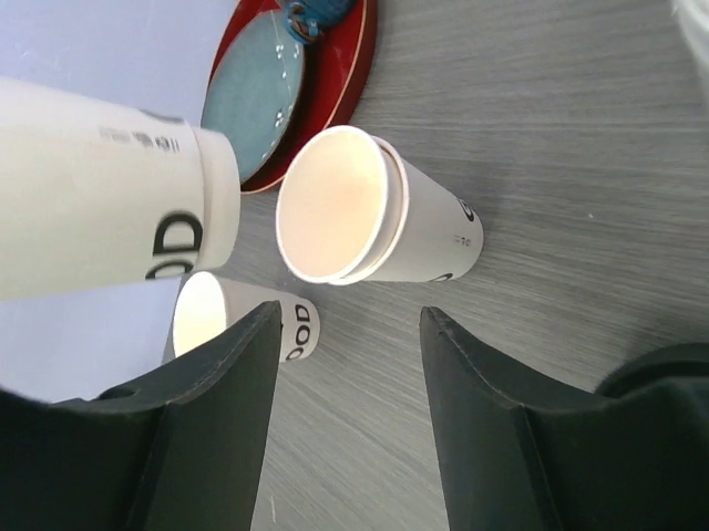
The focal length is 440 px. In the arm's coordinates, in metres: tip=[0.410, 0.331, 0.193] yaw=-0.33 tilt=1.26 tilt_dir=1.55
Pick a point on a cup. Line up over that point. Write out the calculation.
Cup: pixel (213, 303)
Spot straight below the gripper: (544, 346)
Error right in the picture: about -0.239 m
Error up in the picture: about 0.042 m
Picture right, in the arm's axes = (cos(yaw), sin(yaw)) = (cos(-0.33), sin(-0.33)) = (0.946, -0.324)
Picture up, in the arm's axes = (-sin(yaw), cos(yaw)) = (0.324, 0.946)
Move = error right * picture right + error up * picture up = -0.239 * (0.946, -0.324) + 0.042 * (0.324, 0.946) = (-0.212, 0.117) m
Goal = tip + move = (0.410, 0.331) + (-0.212, 0.117) = (0.198, 0.448) m
Distance to move = sqrt((-0.212)^2 + 0.117^2) = 0.242 m
Already lined up (within 0.02 m)? 0.242 >= 0.02, so no
